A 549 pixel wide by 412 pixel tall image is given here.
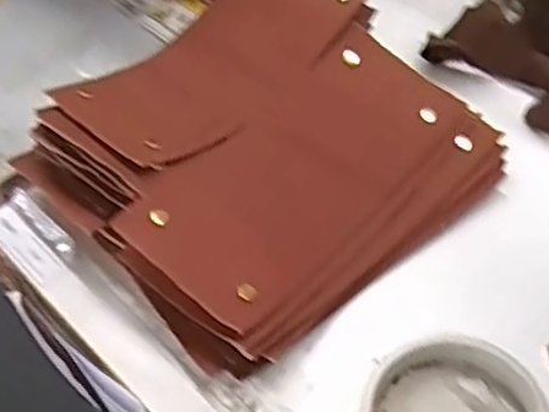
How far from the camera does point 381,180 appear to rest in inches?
20.93

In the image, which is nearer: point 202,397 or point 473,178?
point 202,397

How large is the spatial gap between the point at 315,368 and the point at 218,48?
0.252 meters

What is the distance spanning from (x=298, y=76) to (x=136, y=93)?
0.387 feet

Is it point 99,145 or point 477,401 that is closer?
point 477,401

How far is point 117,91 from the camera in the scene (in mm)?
557

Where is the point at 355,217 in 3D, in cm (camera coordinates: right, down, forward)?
(5.6, 0.8, 51.7)

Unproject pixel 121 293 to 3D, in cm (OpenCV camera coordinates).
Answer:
(-10.3, 5.9, 51.8)

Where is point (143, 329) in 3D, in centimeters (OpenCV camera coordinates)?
(-8.5, 8.0, 49.9)

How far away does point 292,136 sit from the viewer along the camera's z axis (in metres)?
0.540

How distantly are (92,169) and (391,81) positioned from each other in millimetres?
227

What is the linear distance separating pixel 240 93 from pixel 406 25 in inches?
7.53

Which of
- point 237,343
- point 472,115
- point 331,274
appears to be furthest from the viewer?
point 472,115

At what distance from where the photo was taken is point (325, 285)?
0.489m

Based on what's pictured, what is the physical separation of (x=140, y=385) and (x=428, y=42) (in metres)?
0.360

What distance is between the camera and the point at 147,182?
1.636ft

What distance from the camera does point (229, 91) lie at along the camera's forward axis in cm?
55.0

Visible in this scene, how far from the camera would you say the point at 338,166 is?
535mm

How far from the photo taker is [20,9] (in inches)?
28.37

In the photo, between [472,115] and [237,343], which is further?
[472,115]

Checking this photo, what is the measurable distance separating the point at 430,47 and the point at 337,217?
0.633ft

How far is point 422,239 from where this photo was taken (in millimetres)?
515

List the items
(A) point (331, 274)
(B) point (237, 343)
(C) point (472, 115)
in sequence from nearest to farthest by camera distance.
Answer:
(B) point (237, 343), (A) point (331, 274), (C) point (472, 115)
